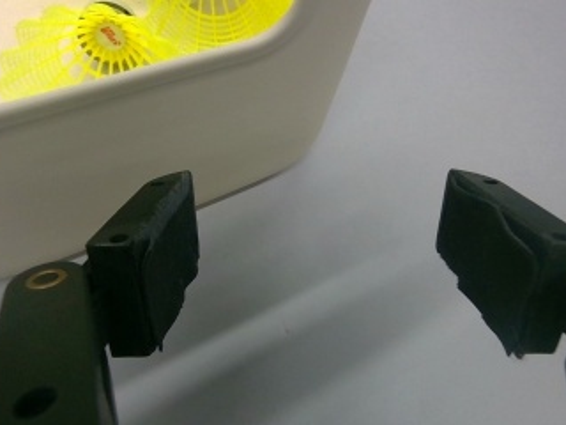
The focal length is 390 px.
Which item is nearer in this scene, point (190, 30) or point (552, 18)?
point (190, 30)

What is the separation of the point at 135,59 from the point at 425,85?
0.526 feet

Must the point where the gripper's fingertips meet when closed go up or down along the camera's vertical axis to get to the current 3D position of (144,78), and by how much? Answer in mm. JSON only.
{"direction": "up", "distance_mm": 25}

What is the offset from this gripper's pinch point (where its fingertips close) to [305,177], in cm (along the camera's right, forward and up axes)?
(0.3, 7.2, 1.2)

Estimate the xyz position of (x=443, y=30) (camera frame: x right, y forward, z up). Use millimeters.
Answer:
(105, 249, 119)

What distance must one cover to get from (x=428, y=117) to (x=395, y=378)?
0.138 metres

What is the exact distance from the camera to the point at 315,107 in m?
0.144

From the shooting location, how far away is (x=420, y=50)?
0.775 feet

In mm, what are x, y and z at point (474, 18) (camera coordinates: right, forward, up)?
(133, 261, 134)

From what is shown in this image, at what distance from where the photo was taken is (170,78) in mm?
90

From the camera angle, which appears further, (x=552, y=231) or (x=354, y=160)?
(x=354, y=160)

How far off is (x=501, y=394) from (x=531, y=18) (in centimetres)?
26.2

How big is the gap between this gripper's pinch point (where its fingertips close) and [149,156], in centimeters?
4.7

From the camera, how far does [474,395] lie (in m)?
0.143

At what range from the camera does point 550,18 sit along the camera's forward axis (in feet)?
0.898

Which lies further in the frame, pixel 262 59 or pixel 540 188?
pixel 540 188

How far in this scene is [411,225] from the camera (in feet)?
0.574

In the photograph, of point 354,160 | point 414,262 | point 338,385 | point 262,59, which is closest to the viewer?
point 262,59

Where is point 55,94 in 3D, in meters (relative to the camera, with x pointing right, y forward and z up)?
(-0.047, 0.079, 0.024)

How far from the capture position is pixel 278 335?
0.145 metres

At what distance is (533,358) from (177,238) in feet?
0.496

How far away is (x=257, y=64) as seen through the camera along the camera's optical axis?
0.101 meters

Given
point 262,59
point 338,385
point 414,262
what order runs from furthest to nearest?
point 414,262 → point 338,385 → point 262,59

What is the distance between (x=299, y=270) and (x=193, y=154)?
0.215 ft

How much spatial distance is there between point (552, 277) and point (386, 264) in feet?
0.310

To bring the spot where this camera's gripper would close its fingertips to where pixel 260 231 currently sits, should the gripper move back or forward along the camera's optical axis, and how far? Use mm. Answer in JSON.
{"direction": "forward", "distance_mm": 56}

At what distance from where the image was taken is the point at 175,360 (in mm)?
136
